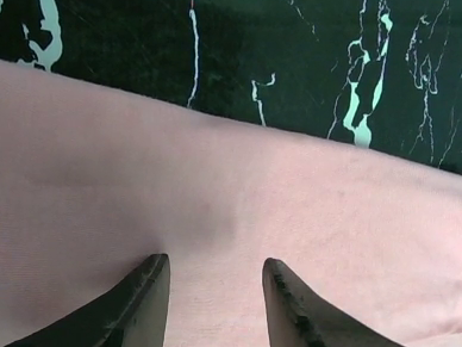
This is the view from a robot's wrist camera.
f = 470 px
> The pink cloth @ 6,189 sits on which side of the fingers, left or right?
Left
